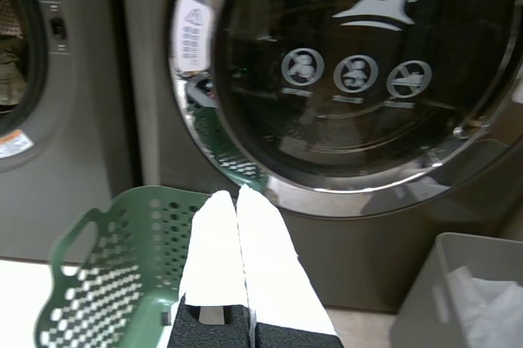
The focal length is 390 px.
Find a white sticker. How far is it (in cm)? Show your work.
Pixel: (192, 29)
Opposite edges: (173, 35), (211, 37)
Size in pixels = √((211 − 173)² + (37 − 35)²) = 38 px
Actual size ≈ 5.3 cm
Depth = focal length × actual size / size in pixels = 390 × 5.3 / 38 = 54.4 cm
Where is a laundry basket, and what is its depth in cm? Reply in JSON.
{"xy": [98, 325], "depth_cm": 72.6}
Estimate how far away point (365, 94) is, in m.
0.568
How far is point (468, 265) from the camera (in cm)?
69.9
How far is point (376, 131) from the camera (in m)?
0.601
